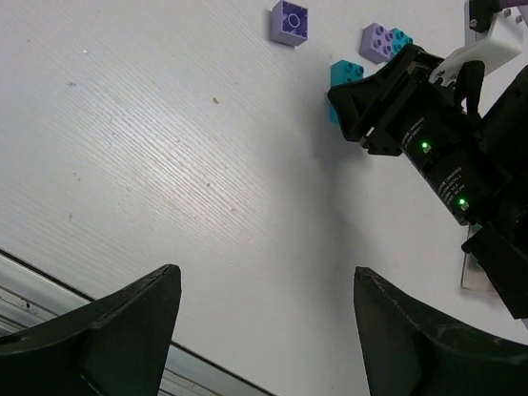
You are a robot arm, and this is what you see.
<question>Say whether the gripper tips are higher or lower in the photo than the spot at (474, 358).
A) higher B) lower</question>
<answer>A)</answer>
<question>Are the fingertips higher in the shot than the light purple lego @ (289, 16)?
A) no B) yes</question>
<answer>A)</answer>
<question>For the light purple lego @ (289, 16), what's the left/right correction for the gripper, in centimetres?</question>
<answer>1.3 centimetres right</answer>
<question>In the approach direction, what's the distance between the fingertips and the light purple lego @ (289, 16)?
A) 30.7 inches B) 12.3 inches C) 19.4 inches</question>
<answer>B)</answer>
